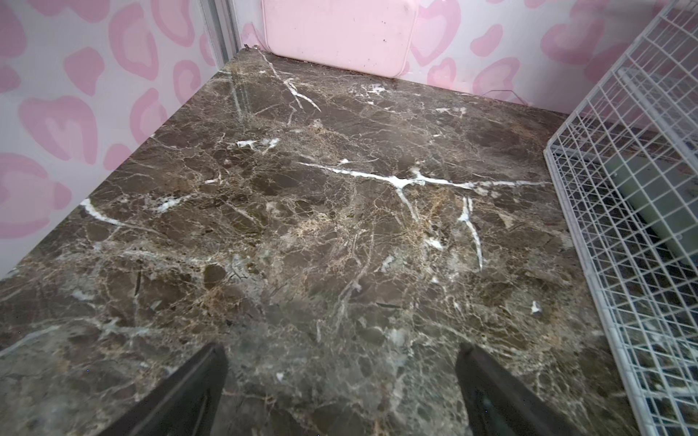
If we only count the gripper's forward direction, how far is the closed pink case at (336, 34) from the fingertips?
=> Still 342 millimeters.
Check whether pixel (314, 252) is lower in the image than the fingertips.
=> No.
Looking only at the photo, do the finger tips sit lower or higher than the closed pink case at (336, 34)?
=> In the photo, the finger tips appear lower than the closed pink case at (336, 34).
